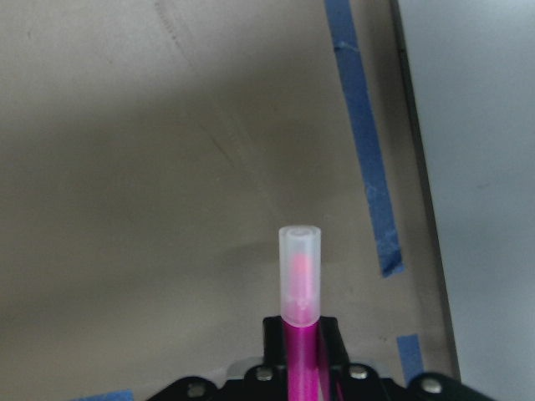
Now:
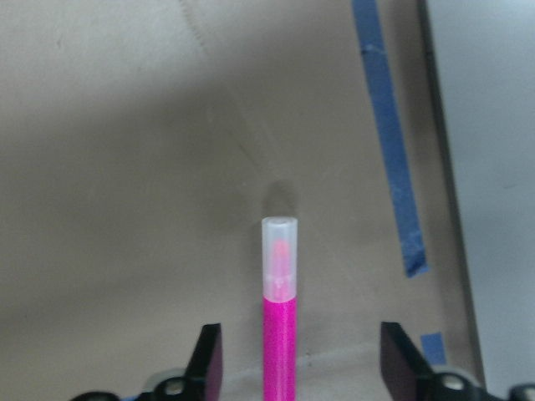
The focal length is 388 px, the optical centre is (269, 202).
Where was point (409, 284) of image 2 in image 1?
[384, 284]
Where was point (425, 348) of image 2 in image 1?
[401, 350]
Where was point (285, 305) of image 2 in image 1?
moved
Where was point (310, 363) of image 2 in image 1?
hidden
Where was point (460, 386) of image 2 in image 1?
on the gripper
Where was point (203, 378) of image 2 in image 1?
on the gripper
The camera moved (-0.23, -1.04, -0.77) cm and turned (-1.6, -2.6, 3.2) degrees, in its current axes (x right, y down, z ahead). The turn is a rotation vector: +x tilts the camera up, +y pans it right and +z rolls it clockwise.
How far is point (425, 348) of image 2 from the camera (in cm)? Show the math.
In image 1: (401, 350)
Lens distortion: small
With the camera's turn undone = (401, 350) rotated by (1.6, 2.6, -3.2) degrees = (427, 332)
Disparity in y = 332 - 348 = -16 px
Pixels from centre = 332 - 202 = 130 px
Depth = (focal length × move down - pixels from centre × move ahead) / disparity = (388 × (-1.04) - 130 × (-0.77)) / (-16) = (-403.52 - (-100.1)) / (-16) = -303.42 / (-16) = 19.0 cm
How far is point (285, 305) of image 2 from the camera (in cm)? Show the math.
In image 1: it moved, so can't triangulate
Depth by eye ≈ 18.7 cm
